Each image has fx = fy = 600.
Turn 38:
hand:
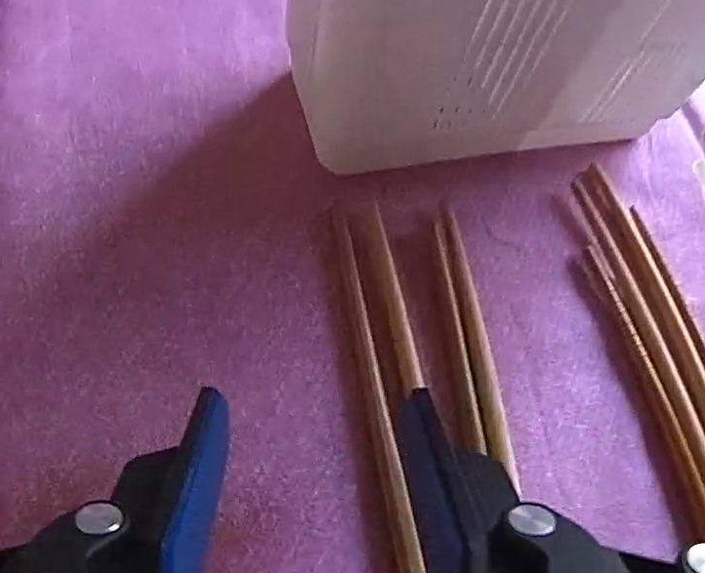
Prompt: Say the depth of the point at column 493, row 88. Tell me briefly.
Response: The point at column 493, row 88 sits about 15.0 cm away.

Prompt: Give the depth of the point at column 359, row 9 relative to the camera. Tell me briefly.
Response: 11.4 cm or so.

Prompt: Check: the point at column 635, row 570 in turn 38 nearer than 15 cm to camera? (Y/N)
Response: Y

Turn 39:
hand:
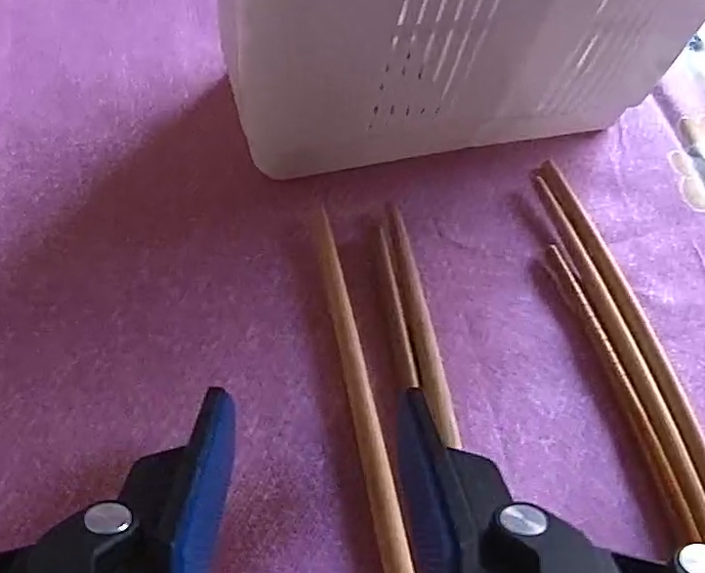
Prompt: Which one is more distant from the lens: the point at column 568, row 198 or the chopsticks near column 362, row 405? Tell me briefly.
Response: The point at column 568, row 198 is deeper.

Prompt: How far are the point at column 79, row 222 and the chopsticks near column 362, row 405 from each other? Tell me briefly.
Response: About 9.2 cm.

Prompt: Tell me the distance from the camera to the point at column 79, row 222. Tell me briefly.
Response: Around 15.4 cm.

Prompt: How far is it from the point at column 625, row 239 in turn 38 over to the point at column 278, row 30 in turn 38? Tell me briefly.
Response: Close to 14.0 cm.

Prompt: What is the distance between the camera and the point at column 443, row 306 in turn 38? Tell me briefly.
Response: 16.6 cm or so.

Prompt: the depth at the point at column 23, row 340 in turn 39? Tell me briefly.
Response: Looks like 13.9 cm.

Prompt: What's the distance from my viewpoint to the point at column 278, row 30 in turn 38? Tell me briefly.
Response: Estimated at 19.8 cm.

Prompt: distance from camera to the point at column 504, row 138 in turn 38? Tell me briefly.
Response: The depth is 17.8 cm.

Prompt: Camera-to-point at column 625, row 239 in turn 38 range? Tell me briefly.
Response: I'd say 18.7 cm.

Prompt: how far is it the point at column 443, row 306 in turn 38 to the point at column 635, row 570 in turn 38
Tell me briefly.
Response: Looks like 9.8 cm.

